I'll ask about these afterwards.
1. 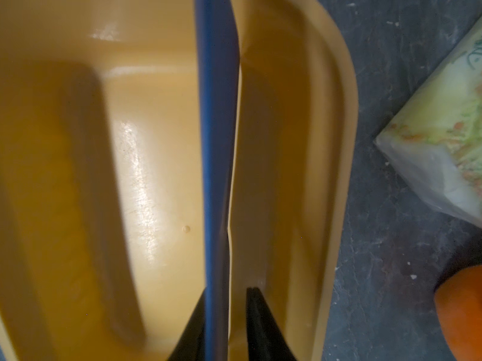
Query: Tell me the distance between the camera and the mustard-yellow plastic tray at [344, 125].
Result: About 8.3 centimeters
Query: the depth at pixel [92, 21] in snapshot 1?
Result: About 9.1 centimeters
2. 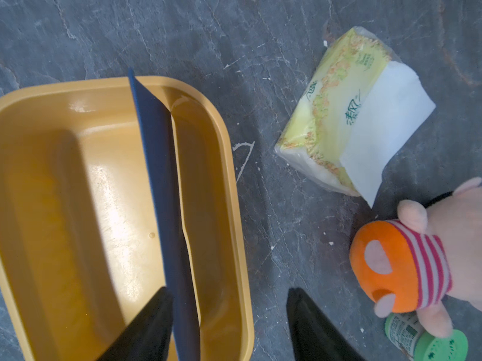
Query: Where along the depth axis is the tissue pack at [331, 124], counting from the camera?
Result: About 18.4 centimeters
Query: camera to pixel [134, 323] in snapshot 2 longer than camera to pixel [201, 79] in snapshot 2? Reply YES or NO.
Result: NO
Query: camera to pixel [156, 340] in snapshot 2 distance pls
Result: About 7.0 centimeters
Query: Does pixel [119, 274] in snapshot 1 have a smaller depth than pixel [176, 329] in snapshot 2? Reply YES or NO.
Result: NO
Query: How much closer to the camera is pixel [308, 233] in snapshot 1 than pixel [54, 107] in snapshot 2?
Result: 2.7 centimeters
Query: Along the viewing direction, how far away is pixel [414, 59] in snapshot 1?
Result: About 14.1 centimeters
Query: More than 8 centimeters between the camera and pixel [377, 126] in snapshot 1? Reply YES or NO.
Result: YES
